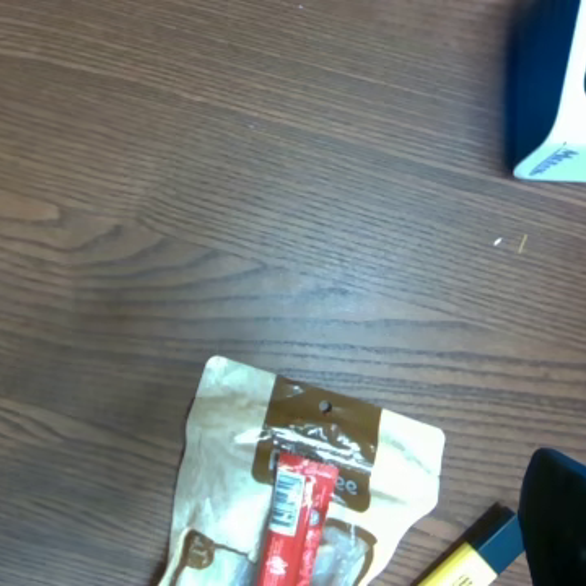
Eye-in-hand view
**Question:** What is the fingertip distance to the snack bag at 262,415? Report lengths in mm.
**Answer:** 224

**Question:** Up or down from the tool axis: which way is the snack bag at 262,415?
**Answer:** down

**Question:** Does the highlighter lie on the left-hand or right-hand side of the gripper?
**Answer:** right

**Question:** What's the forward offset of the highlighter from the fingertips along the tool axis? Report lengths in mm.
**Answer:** 142

